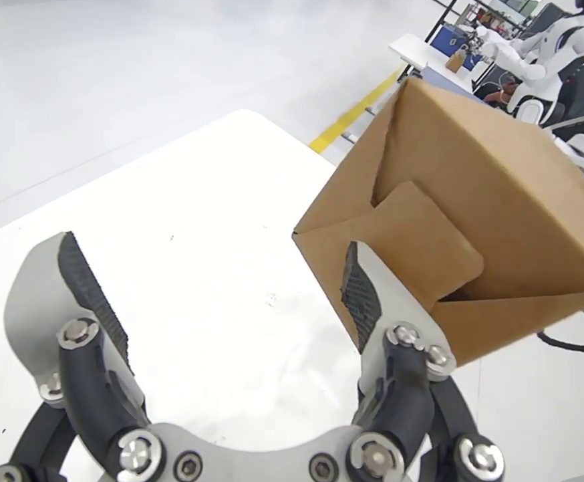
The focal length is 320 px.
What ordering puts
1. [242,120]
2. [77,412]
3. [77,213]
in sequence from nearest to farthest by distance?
[77,412] → [77,213] → [242,120]

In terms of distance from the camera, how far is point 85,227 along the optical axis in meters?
0.39

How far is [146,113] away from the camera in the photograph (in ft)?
5.44

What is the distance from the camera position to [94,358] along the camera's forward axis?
0.227ft

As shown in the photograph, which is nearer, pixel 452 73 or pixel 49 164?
pixel 49 164

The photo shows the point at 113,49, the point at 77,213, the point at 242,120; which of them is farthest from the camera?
the point at 113,49

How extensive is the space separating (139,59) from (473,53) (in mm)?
2142

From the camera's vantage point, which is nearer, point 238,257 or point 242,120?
point 238,257

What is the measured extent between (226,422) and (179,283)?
0.574 feet

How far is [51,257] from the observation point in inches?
3.29

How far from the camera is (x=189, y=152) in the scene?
0.56m

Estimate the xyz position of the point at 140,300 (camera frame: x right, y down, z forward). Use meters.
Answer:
(-0.183, 0.072, 0.368)

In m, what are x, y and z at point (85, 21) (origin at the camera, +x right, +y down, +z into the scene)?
(-1.385, -1.493, 1.950)

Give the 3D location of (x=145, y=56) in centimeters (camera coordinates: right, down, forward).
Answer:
(-95.9, -122.1, 198.5)

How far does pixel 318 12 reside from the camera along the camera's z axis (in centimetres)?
429.0

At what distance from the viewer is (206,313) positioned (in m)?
0.40

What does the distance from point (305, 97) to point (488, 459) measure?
2805 millimetres

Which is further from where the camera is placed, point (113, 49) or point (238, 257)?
point (113, 49)

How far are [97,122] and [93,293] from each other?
5.732 feet

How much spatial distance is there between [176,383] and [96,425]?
308 mm

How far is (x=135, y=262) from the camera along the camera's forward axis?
1.293ft

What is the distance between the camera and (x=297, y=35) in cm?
343.7

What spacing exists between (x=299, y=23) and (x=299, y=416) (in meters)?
4.36
